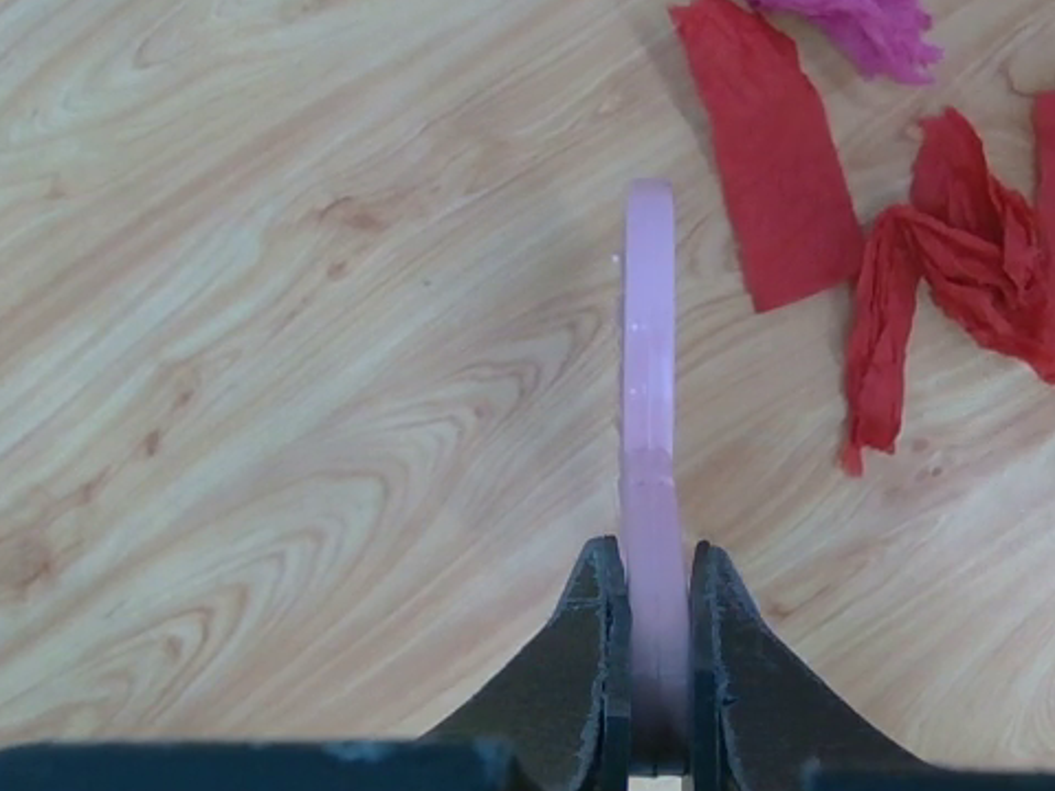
The breadth of the red scrap at [774, 146] is about 41mm.
From the viewpoint of this photo, the red scrap at [774, 146] is 333mm away.
From one end to the other, the red scrap at [774, 146] is roughly 102mm.
